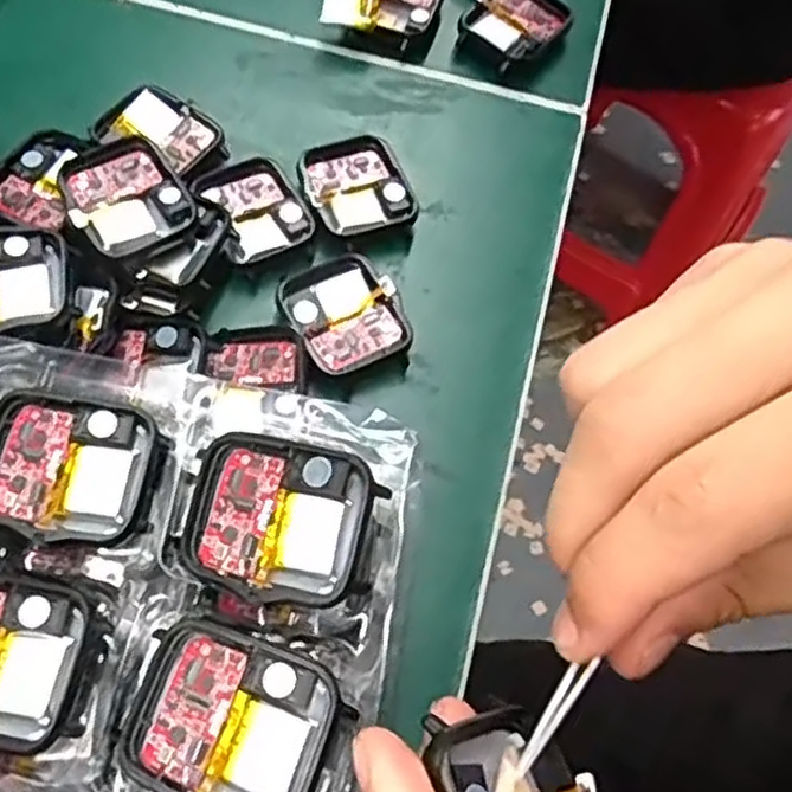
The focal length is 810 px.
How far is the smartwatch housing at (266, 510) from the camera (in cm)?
19.3
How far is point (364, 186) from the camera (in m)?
0.297
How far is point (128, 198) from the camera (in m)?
0.268
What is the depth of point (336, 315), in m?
0.275
